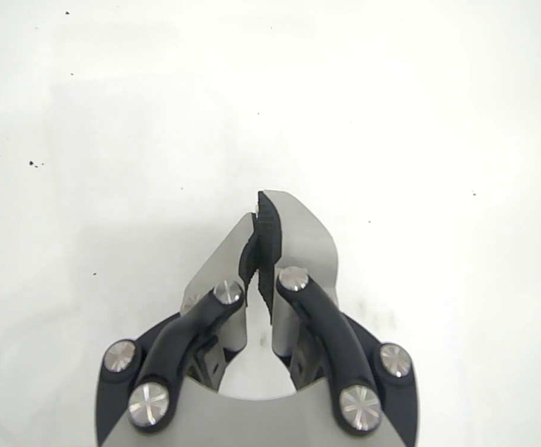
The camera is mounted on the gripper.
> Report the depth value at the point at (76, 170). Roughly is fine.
Roughly 13 cm.
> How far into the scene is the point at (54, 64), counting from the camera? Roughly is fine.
Looks like 13 cm.
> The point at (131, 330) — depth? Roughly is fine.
Its depth is about 14 cm.
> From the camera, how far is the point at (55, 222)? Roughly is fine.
13 cm or so.
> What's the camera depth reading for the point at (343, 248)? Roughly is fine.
It's about 16 cm away.
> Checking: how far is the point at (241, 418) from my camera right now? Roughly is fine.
6 cm.
